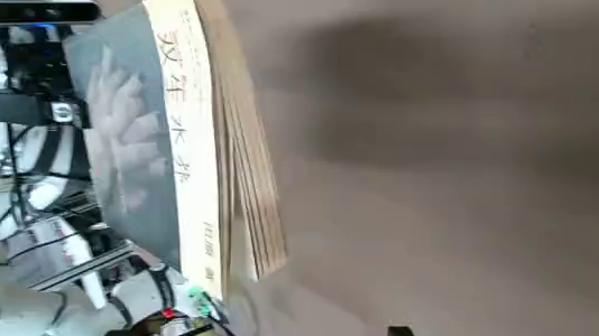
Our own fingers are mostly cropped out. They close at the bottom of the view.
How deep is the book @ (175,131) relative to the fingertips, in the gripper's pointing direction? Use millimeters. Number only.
131
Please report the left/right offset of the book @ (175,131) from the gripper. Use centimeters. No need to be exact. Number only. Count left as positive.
+6
